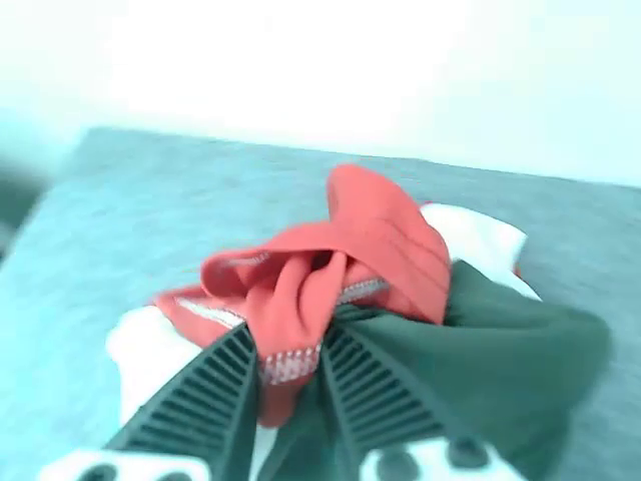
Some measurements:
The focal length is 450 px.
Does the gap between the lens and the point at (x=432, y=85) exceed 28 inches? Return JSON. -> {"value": false}
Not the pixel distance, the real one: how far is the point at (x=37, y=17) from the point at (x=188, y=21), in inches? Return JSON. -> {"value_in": 6.7}
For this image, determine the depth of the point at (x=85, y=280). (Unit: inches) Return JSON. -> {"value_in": 17.0}
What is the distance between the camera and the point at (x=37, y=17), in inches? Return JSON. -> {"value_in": 17.5}
